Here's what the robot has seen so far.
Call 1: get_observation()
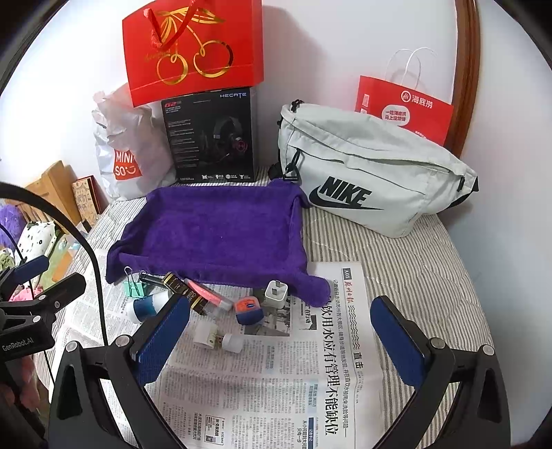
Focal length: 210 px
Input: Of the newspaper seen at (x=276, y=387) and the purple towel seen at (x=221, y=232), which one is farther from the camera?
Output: The purple towel
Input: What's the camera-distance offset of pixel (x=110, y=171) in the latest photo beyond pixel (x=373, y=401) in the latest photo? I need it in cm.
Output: About 21.1 cm
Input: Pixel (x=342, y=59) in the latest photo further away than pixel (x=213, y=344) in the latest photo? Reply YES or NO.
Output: YES
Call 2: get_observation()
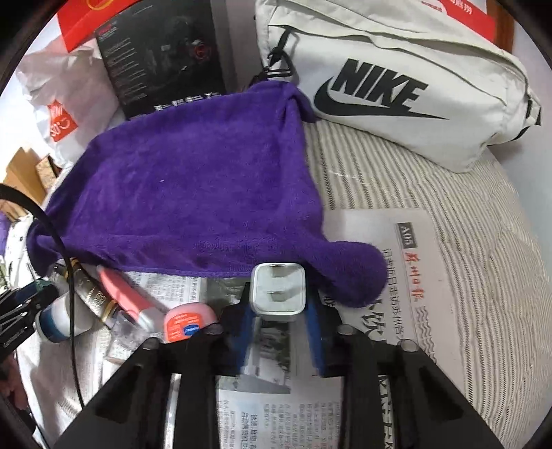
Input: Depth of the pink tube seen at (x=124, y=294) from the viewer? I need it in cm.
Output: About 11.7 cm
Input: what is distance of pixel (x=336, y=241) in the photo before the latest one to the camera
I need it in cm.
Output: About 37.3 cm
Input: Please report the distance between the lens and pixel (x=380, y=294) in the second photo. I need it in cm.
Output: About 10.9 cm
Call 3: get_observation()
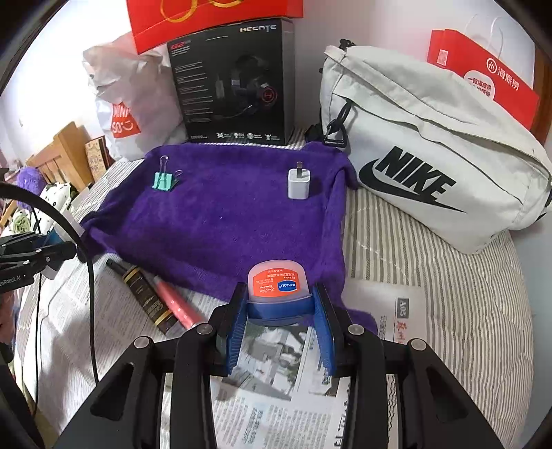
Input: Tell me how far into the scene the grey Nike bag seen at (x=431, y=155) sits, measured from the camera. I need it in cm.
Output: About 17.3 cm
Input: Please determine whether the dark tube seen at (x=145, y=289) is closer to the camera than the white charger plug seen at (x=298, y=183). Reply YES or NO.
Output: YES
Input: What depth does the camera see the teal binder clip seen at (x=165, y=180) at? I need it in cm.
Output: About 28.7 cm
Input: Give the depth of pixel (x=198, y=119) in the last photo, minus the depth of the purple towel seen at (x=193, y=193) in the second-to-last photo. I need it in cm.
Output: 17.5 cm
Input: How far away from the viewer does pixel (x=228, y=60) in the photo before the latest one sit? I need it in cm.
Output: About 26.4 cm
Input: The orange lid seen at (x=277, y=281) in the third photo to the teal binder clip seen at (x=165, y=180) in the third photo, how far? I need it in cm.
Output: About 27.6 cm
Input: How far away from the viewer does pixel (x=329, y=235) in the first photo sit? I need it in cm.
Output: About 38.4 cm
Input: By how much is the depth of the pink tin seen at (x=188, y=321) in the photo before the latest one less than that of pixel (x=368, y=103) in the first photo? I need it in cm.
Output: 24.9 cm
